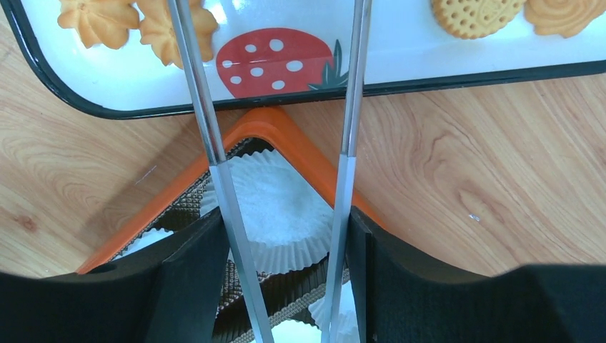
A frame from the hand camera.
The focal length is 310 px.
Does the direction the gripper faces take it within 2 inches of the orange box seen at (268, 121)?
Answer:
Yep.
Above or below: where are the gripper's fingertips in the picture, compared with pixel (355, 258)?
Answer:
Above.
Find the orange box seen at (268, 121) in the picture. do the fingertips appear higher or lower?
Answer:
Lower.
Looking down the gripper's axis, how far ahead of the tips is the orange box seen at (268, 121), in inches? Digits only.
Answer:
1.4
